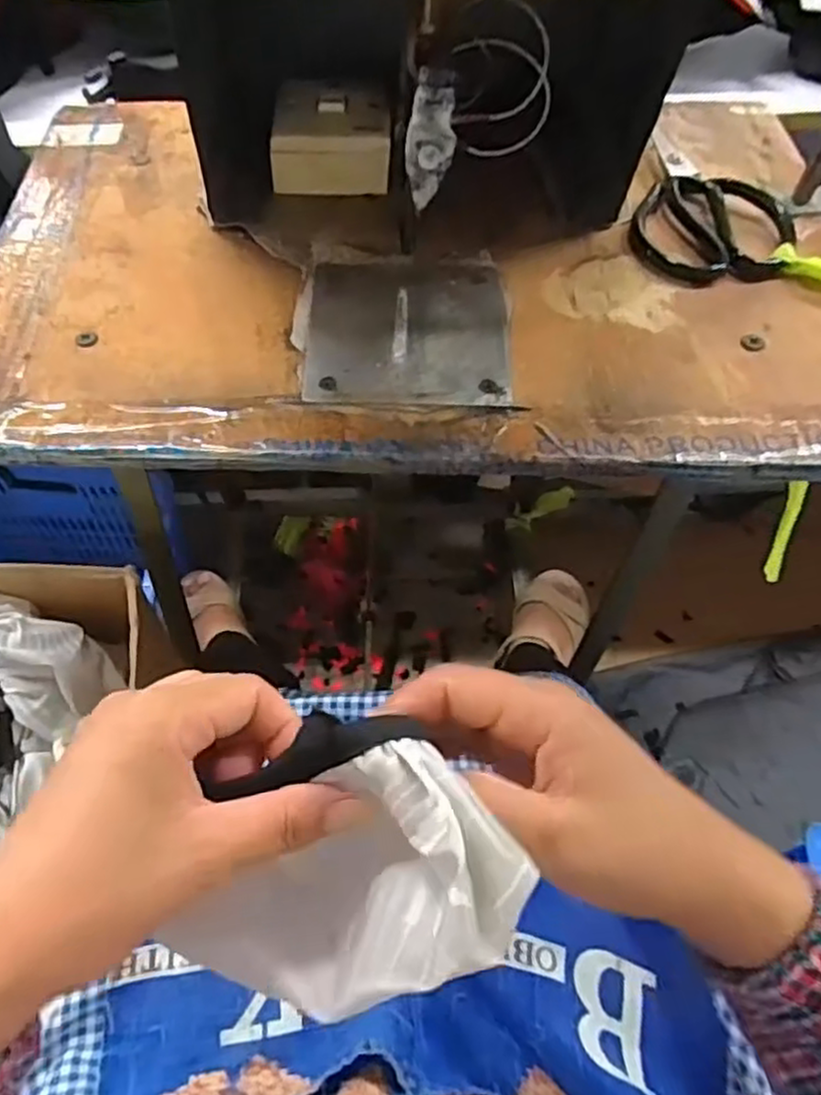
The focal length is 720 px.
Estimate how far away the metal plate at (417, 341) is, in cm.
46.4
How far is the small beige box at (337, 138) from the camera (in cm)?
53.4
